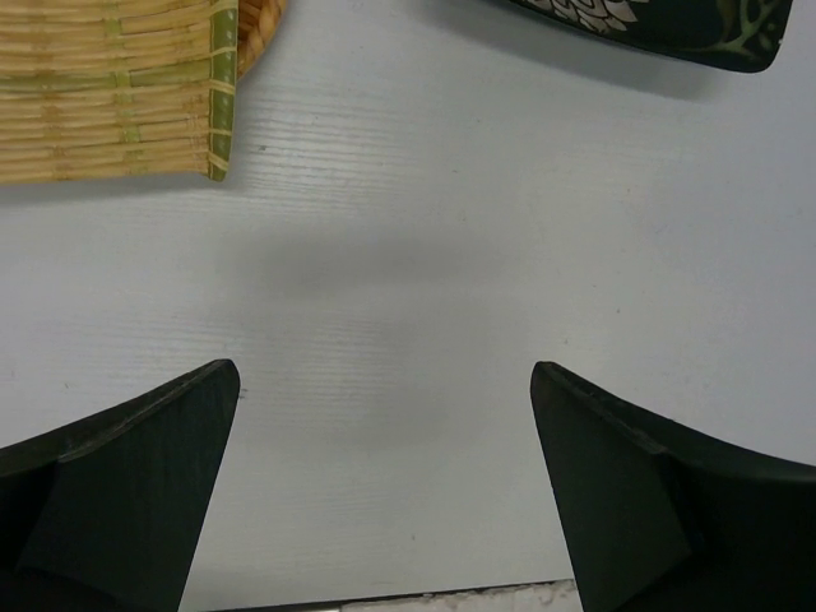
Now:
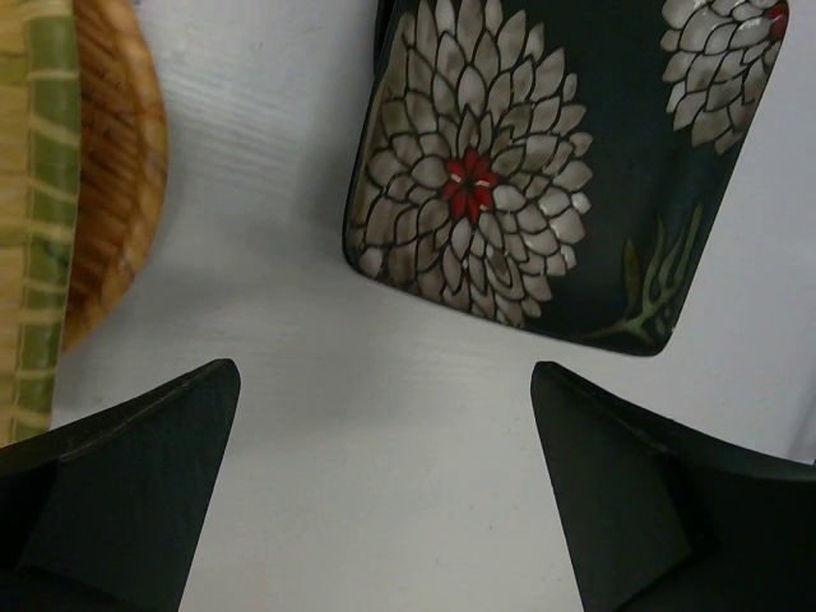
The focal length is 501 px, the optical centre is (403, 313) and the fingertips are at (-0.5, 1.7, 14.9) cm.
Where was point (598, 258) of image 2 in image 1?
out of view
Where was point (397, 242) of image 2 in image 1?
out of view
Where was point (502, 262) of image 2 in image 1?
out of view
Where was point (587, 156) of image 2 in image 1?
out of view
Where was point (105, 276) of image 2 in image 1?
[260, 14]
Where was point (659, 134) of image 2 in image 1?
out of view
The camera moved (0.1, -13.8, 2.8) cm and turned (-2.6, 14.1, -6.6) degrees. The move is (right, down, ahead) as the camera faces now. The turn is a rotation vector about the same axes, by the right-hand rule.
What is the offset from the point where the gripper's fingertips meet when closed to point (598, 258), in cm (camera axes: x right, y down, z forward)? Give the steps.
Match in image 1: out of view, so can't triangulate
Estimated depth ≈ 24.2 cm
Right of the camera = (x - centre x) × depth / focal length = (598 - 403) × 24.2 / 501 = 9.4 cm
Down from the camera = (y - centre y) × depth / focal length = (258 - 313) × 24.2 / 501 = -2.7 cm
From the fingertips = (right, down, depth) - fingertips = (9.4, -2.7, 24.2) - (-0.5, 1.7, 14.9) = (9.9, -4.4, 9.3) cm
Between the fingers? no
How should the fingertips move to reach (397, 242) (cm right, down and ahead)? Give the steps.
Match in image 1: out of view, so can't triangulate
Estimated depth ≈ 18.4 cm
Right of the camera = (x - centre x) × depth / focal length = (397 - 403) × 18.4 / 501 = -0.2 cm
Down from the camera = (y - centre y) × depth / focal length = (242 - 313) × 18.4 / 501 = -2.6 cm
From the fingertips = (right, down, depth) - fingertips = (-0.2, -2.6, 18.4) - (-0.5, 1.7, 14.9) = (0.3, -4.3, 3.5) cm
Between the fingers? no
